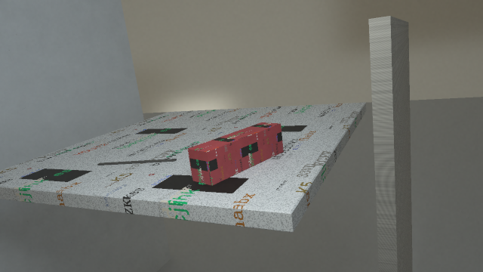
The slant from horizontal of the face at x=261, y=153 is 90°.
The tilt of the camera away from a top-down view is 76°.
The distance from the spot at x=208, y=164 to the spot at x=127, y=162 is 0.282 meters.
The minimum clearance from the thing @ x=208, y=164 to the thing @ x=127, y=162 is 0.133 meters.
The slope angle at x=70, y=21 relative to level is 90°.
